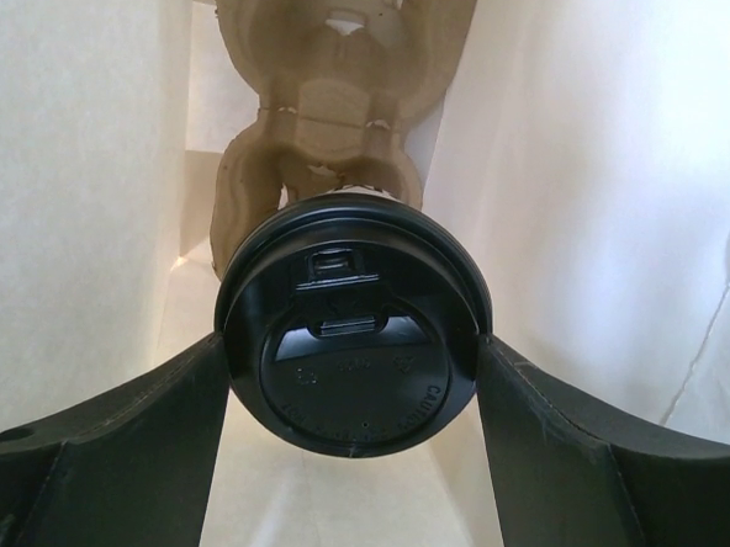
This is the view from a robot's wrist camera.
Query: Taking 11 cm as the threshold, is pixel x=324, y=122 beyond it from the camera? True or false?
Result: true
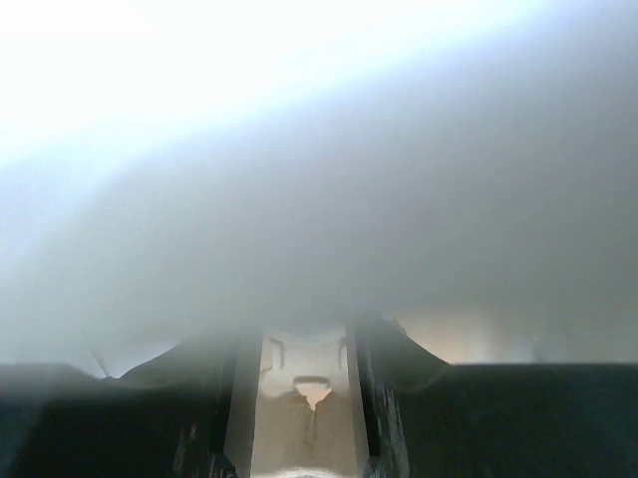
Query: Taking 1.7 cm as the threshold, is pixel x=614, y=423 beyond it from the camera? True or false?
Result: true
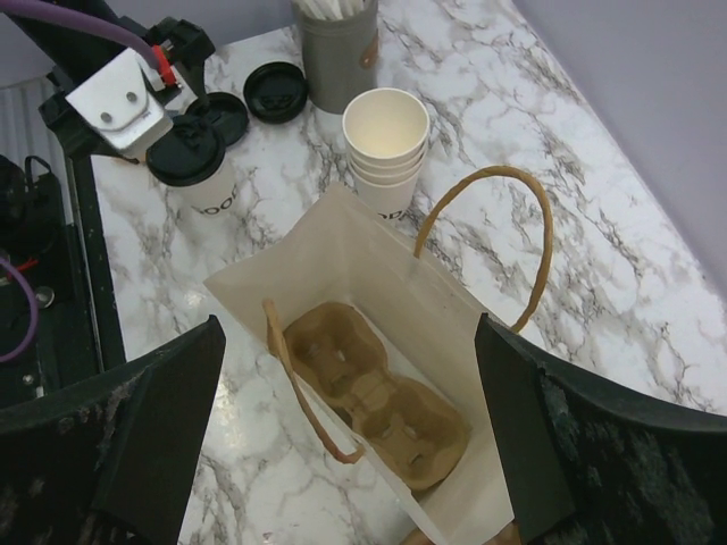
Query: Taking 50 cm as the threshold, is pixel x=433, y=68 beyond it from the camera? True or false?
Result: true
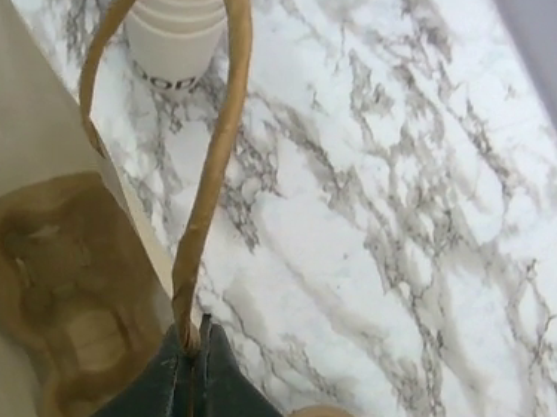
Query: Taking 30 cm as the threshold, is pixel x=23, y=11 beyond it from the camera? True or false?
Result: true
